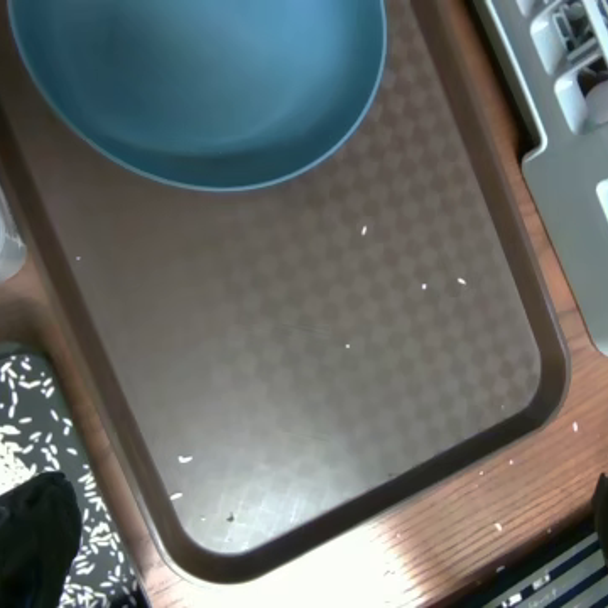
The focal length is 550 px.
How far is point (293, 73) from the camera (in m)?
0.353
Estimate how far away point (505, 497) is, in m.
0.394
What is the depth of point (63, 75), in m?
0.306
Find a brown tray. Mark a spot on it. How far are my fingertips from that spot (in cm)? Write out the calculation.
Where the fingertips would meet: at (328, 499), depth: about 9.5 cm
Brown tray: at (320, 338), depth: about 35.7 cm
Ahead = object depth - fingertip depth = 35.7 - 9.5 = 26.2 cm
Right of the fingertips: about -0.8 cm
Down from the fingertips: about -1.2 cm
Straight-line distance = sqrt(ahead^2 + right^2 + down^2) = sqrt(26.2^2 + (-0.8)^2 + (-1.2)^2) = 26.2 cm
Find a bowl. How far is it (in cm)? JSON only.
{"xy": [215, 92], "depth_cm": 34.2}
